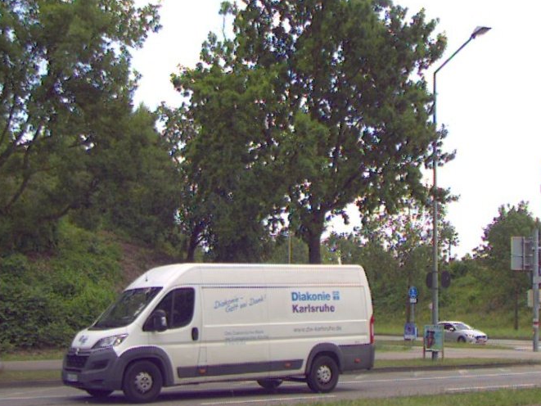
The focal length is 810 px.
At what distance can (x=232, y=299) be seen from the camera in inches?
592

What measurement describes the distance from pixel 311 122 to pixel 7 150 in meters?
8.11

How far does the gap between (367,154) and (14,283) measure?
1297 cm

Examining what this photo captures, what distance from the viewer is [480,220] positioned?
72.9 metres

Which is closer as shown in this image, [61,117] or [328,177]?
[61,117]

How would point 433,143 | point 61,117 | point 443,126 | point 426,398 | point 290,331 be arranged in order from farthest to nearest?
point 433,143 → point 443,126 → point 61,117 → point 290,331 → point 426,398

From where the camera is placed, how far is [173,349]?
572 inches

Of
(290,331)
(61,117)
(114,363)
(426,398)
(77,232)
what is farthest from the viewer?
(77,232)

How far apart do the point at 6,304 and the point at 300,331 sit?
573 inches

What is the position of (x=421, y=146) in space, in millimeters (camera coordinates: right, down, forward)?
(4496, -1606, 25325)

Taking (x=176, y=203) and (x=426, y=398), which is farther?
(x=176, y=203)

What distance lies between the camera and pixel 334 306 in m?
16.4

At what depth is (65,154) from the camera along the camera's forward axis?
18561 mm

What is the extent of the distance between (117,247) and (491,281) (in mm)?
45935

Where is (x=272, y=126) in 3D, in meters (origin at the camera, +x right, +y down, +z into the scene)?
(0.00, -2.05, 23.20)

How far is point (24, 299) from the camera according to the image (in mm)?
26900

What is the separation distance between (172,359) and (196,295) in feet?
4.44

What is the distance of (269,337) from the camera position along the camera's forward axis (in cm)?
1536

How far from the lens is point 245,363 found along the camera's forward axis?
49.3ft

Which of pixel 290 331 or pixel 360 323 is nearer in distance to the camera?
pixel 290 331

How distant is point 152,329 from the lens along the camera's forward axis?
14247mm

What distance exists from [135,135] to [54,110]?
92.2 inches

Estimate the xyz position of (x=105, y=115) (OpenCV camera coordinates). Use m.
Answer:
(-4.23, -2.12, 20.63)
